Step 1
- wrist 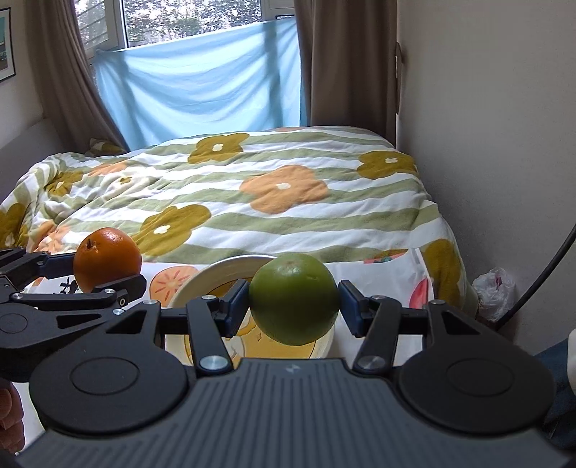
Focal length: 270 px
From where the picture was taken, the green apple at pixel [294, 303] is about 4.7 in away.
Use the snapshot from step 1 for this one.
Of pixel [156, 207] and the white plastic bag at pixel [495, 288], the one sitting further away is pixel [156, 207].
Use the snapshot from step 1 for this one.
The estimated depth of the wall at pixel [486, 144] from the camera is 24.8 in.
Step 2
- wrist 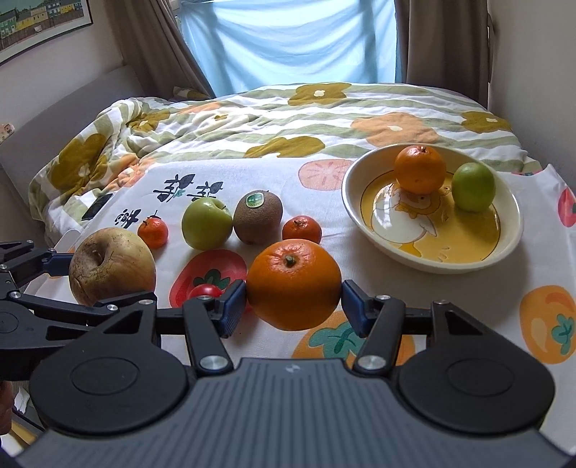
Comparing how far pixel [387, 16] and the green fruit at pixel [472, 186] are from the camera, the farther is pixel [387, 16].
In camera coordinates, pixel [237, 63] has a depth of 57.0 in.
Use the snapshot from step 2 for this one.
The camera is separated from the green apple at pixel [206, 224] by 9.9 in.
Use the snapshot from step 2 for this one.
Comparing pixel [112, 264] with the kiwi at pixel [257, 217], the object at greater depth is the kiwi at pixel [257, 217].
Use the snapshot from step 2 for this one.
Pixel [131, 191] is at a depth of 15.9 in.
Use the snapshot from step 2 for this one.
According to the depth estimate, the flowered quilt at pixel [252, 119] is 40.5 in from the camera.
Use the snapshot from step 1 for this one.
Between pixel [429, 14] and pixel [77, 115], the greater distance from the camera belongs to pixel [77, 115].
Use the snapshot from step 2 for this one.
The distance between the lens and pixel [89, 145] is 31.7 in.
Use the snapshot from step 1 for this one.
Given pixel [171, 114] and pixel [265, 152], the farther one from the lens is pixel [171, 114].
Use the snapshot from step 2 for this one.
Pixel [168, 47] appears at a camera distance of 51.1 in.
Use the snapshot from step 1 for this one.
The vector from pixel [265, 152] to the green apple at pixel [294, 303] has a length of 39.8 in.
